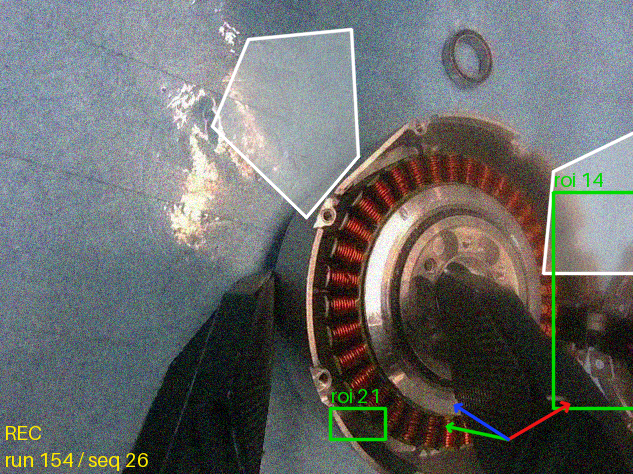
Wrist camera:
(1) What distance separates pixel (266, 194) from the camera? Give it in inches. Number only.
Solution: 4.4
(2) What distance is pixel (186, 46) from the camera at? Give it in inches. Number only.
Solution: 4.2
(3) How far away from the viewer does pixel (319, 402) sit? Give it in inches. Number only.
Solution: 3.5
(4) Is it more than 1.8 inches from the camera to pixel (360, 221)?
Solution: yes
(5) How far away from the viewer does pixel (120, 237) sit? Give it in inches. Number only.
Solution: 3.8
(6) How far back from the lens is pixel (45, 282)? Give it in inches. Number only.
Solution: 3.6
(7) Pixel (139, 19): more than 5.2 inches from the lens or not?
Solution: no
